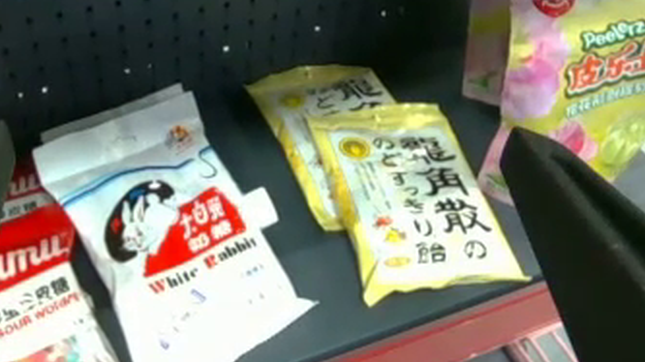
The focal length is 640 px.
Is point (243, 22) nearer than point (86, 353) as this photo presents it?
No

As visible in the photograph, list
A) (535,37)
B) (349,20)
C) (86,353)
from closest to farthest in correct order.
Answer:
(86,353) < (535,37) < (349,20)

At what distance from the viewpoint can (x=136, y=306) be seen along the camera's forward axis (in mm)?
431

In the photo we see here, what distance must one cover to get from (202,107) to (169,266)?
0.21 m

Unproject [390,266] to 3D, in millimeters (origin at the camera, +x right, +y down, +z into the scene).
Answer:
(49, 65, 497)

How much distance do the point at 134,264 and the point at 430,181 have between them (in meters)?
0.26

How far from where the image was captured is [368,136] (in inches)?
22.77

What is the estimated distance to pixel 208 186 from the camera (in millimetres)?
486

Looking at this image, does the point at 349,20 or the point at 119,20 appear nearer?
the point at 119,20

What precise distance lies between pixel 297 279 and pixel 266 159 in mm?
128

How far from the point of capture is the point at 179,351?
1.406 ft

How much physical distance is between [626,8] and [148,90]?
39.0cm

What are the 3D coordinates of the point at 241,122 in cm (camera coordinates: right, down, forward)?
(-7.9, -5.5, 60.4)

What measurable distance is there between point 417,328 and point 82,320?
244 mm

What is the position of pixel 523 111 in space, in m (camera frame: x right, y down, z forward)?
(0.152, -0.054, 0.522)

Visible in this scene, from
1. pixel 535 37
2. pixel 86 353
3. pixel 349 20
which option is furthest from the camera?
pixel 349 20

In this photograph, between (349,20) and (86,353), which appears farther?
(349,20)

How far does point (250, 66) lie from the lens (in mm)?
616

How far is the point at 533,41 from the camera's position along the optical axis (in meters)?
0.49

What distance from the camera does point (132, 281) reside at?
43.4 centimetres

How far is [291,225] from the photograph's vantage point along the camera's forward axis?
53.1 centimetres

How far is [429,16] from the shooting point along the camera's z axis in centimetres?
68.5

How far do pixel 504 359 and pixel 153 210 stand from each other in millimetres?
639
